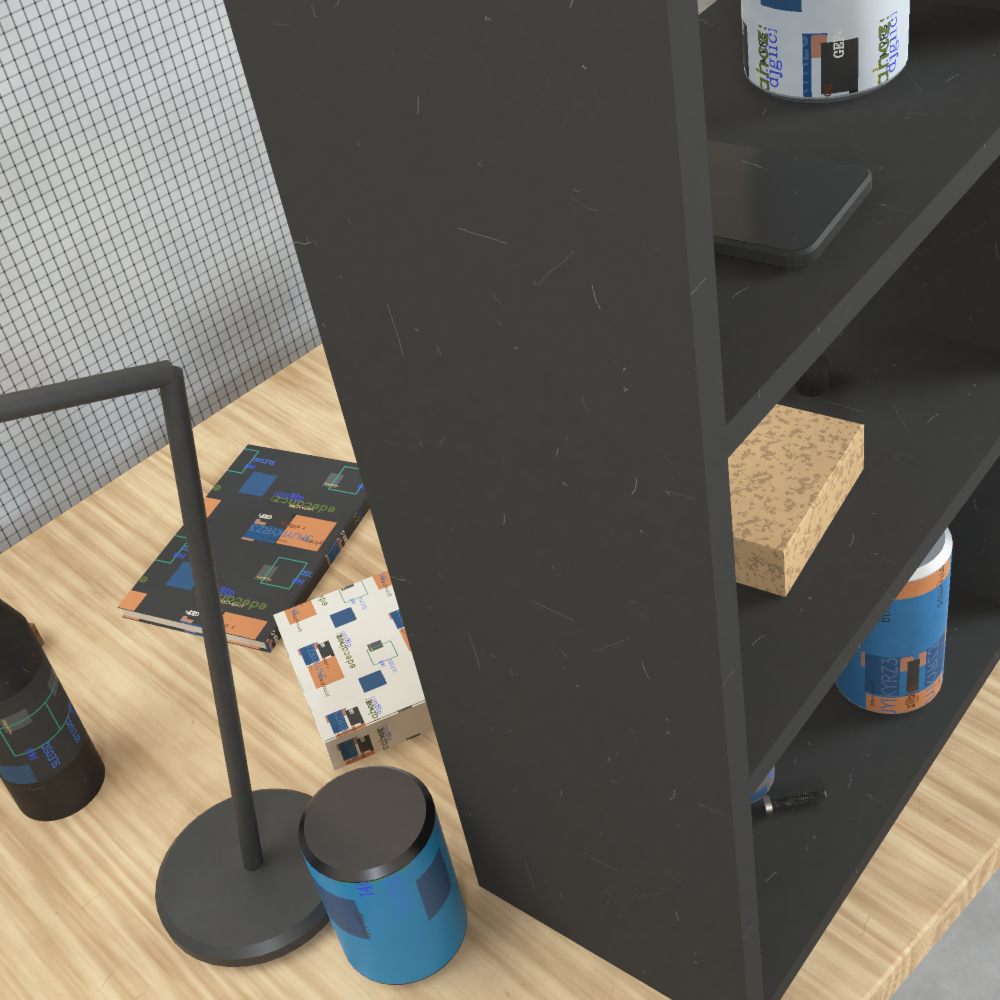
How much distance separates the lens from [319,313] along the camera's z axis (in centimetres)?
58.4

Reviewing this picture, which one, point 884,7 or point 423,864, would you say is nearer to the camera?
point 884,7

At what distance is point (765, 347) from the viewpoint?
52.7cm

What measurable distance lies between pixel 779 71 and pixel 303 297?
797 mm

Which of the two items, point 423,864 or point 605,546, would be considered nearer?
point 605,546

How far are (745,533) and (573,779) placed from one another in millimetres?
144

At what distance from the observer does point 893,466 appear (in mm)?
758

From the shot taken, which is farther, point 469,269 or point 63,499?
point 63,499

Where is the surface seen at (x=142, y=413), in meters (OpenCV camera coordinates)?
(-0.321, -0.078, 1.305)

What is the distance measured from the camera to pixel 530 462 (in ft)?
1.824

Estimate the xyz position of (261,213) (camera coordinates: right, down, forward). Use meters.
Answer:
(-0.215, -0.258, 1.308)

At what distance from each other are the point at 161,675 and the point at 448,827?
25.9 centimetres

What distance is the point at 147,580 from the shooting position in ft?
3.559

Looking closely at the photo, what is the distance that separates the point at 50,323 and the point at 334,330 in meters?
0.693

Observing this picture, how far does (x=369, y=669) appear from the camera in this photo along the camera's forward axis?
958mm

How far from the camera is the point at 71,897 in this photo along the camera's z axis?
0.895m

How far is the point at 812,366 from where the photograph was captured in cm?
80.5

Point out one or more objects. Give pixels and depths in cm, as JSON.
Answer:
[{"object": "cap", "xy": [814, 379], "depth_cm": 80.2}]
